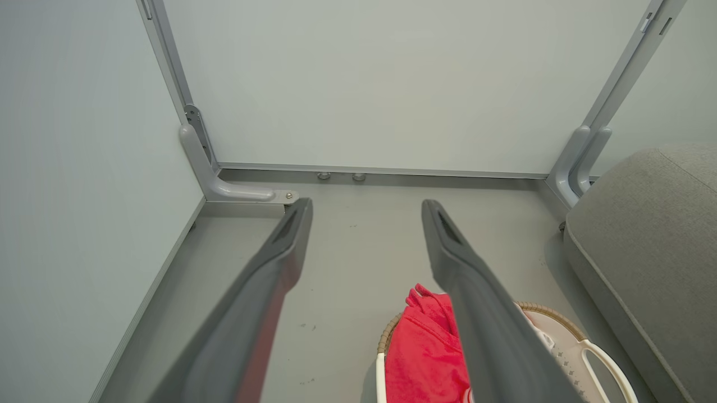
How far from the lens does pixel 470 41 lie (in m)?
0.53

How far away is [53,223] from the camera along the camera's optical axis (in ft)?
0.91

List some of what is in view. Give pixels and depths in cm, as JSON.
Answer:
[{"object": "clothing", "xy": [423, 349], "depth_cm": 34.0}]

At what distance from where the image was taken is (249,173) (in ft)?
2.60

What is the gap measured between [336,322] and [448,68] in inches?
21.67

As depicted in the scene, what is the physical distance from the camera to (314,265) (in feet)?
1.93

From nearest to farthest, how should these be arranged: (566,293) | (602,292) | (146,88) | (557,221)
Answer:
(146,88) → (602,292) → (566,293) → (557,221)

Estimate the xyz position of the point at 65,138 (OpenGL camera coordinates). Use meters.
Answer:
(-0.316, 0.067, -0.280)

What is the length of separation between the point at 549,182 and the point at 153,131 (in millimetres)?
925

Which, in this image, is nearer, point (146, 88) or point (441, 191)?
point (146, 88)

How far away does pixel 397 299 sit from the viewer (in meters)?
0.55

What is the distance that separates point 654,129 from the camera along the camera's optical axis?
0.67 metres

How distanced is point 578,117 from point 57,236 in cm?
96.4

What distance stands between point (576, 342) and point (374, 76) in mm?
560

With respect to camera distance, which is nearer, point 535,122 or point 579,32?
point 579,32

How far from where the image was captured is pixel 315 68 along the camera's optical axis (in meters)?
0.55

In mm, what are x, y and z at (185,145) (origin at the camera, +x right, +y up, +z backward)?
(-318, 103, -497)

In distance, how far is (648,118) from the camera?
65.3 cm
